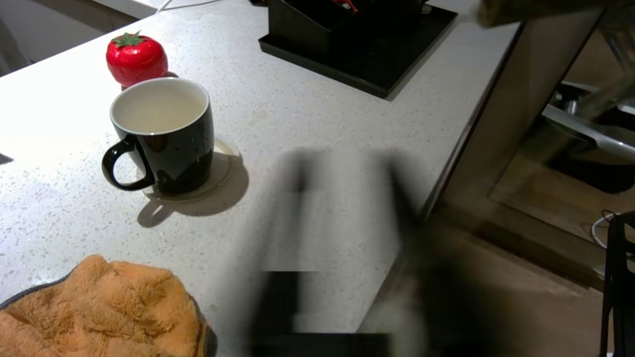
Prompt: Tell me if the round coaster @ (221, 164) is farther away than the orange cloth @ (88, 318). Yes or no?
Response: Yes.

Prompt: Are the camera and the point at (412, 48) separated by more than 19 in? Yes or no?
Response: Yes.

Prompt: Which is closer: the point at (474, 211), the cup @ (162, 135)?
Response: The cup @ (162, 135).

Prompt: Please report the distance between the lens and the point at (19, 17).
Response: 1.077 m.

